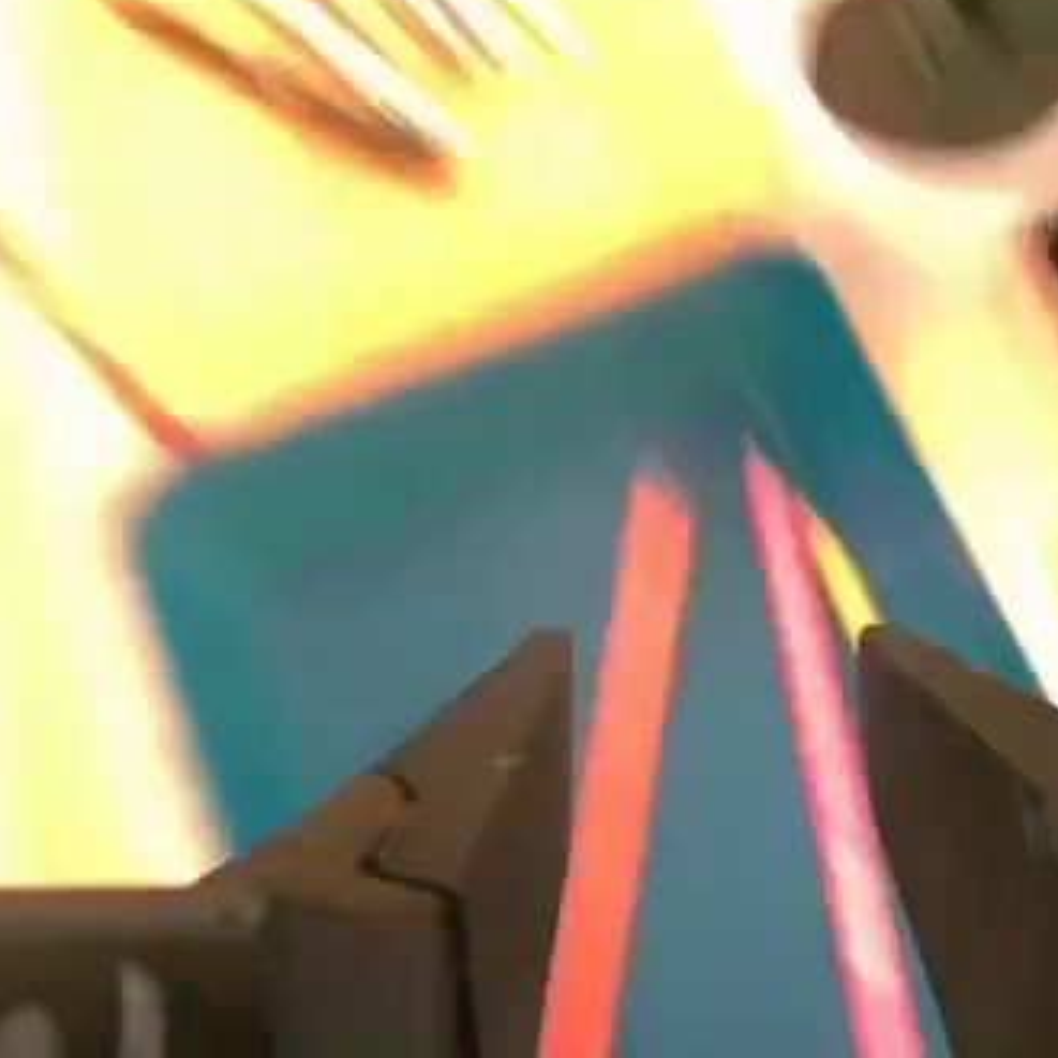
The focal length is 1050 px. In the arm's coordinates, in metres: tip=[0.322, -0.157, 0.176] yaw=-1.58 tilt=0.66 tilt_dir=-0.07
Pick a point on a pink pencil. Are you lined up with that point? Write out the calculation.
Pink pencil: at (828, 754)
Spot straight below the gripper: (621, 754)
Error right in the picture ≈ 0.059 m
Error up in the picture ≈ 0.001 m
Picture right, in the arm's axes = (cos(yaw), sin(yaw)) = (cos(-1.58), sin(-1.58)) = (-0.009, -1.000)
Picture up, in the arm's axes = (-sin(yaw), cos(yaw)) = (1.000, -0.009)
Move = error right × picture right + error up × picture up = 0.059 × (-0.009, -1.000) + 0.001 × (1.000, -0.009) = (0.000, -0.059) m
New position = tip + move = (0.322, -0.157) + (0.000, -0.059) = (0.322, -0.216) m
Length of the move = √(0.000² + (-0.059)²) = 0.059 m
Lined up (within 0.02 m)? 0.059 ≥ 0.02, so no
